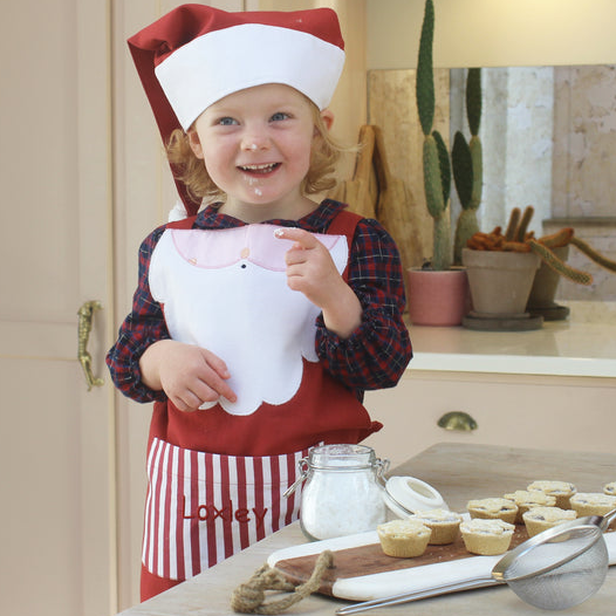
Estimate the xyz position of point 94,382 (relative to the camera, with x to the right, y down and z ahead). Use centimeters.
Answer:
(-44, 15, 196)

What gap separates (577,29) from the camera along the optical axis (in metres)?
2.38

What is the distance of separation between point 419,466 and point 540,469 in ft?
0.44

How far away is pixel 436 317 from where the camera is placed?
2.29m

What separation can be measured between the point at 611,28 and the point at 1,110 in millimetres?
1473

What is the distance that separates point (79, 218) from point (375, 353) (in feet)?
3.70

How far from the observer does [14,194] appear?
79.3 inches

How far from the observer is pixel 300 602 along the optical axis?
65cm

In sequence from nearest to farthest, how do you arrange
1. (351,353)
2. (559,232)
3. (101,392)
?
(351,353) → (101,392) → (559,232)

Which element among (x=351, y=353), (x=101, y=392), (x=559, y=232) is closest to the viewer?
(x=351, y=353)

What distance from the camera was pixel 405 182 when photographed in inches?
98.1

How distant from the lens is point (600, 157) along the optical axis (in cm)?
239

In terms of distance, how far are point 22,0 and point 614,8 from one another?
1.41m

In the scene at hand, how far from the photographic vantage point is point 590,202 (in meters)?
2.40

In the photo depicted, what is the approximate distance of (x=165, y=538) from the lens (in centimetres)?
103

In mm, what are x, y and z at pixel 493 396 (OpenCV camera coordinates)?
(364, 173, 1866)

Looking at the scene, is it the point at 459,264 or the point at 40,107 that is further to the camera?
the point at 459,264

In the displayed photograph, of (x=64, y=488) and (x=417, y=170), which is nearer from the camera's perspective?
(x=64, y=488)

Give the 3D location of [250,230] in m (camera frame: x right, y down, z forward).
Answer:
(-0.07, -0.09, 1.07)

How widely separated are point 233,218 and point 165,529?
0.36 m

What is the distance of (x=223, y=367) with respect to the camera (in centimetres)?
100

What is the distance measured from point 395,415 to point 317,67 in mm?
972

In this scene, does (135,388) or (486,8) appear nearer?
(135,388)
